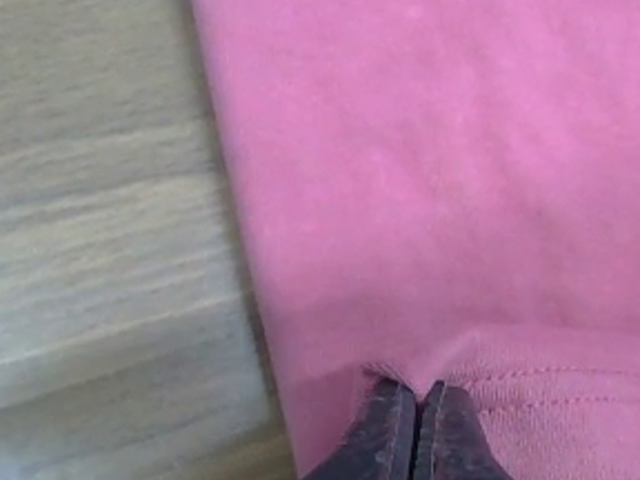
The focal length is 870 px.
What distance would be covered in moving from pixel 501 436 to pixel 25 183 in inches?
4.08

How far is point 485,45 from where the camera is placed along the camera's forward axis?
200 mm

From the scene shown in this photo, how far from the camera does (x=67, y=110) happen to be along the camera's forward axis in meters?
0.182

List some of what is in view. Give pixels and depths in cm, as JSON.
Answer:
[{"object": "salmon-pink t-shirt", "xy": [610, 136], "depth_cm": 20.2}]

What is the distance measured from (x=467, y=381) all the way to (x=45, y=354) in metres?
0.080

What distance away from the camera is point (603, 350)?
0.592 feet

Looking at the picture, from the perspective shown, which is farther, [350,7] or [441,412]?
[350,7]

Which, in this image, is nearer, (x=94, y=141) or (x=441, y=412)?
(x=441, y=412)

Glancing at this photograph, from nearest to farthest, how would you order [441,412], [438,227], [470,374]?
1. [441,412]
2. [470,374]
3. [438,227]

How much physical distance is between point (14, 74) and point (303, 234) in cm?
6.3

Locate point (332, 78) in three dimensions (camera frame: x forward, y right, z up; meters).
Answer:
(0.191, 0.003, 0.034)

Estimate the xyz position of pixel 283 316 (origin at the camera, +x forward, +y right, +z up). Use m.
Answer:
(0.177, -0.007, -0.015)

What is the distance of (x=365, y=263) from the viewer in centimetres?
18.4

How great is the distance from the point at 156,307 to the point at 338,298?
0.036 m

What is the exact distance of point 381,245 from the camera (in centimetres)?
18.6

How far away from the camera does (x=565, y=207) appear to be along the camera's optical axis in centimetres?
19.6

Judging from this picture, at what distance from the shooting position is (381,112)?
192mm

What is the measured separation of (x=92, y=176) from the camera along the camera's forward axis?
180 mm
